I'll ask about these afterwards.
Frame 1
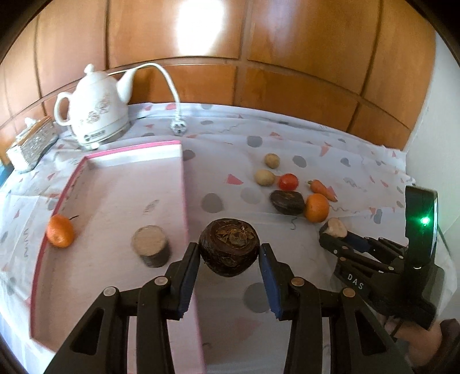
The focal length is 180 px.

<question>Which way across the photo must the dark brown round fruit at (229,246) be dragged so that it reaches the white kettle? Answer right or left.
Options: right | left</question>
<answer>left</answer>
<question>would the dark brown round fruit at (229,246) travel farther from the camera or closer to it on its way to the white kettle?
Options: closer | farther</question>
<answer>farther</answer>
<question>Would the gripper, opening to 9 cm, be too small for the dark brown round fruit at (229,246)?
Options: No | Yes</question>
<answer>No</answer>
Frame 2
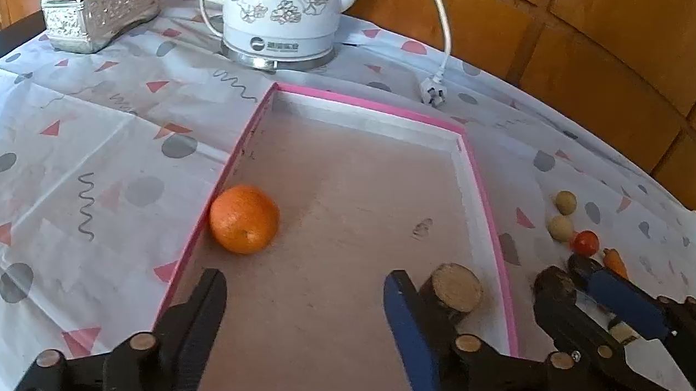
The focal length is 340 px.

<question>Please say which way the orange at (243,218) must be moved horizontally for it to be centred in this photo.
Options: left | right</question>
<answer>right</answer>
